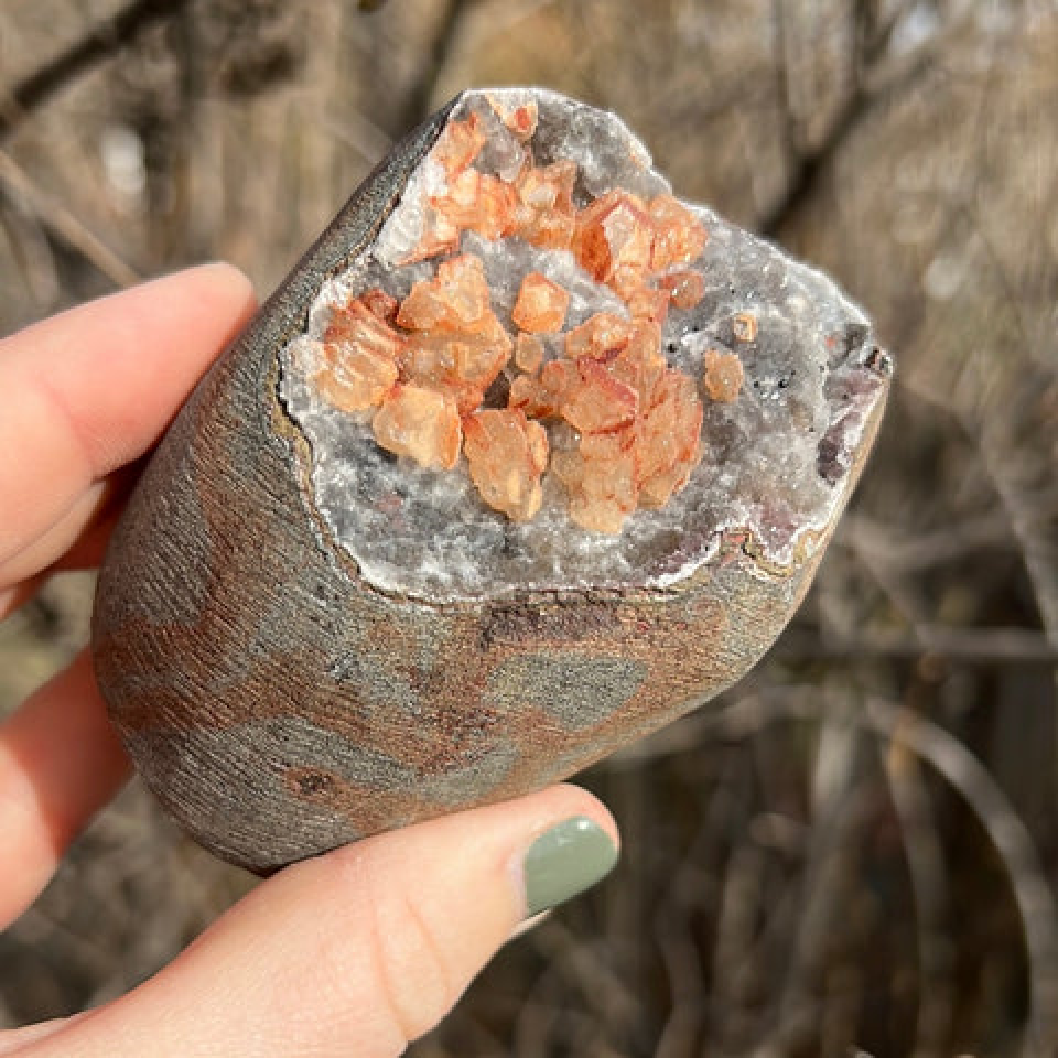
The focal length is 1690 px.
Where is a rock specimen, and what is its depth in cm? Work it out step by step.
Pixel: (479, 488)
Endpoints: (148, 779), (763, 243)
Apparent size = sqrt((763 - 148)^2 + (779 - 243)^2) = 816 px
Real size: about 9.6 cm
Distance = focal length * real size / apparent size = 1690 * 9.6 / 816 = 19.9 cm
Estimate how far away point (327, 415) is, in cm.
19.2
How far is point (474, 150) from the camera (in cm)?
20.1
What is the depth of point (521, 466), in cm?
19.4
